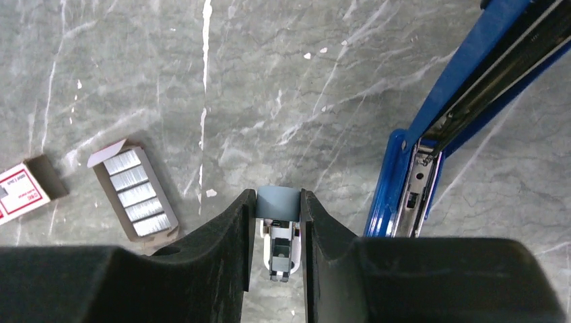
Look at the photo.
Query: From where the camera stands, is the spot at <222, 245> or the red-and-white box @ <23, 192> closer?
Result: The spot at <222, 245>.
Query: Where along the depth axis is the spot at <481, 122>, counting from the camera?
Result: 12.9 cm.
Query: Taking the spot at <186, 67> as the reference, how far behind it is the spot at <39, 130> in depth?
Result: 3.2 cm.
Query: In this picture, how far from the camera is the spot at <266, 236>?
Result: 19.6 cm.
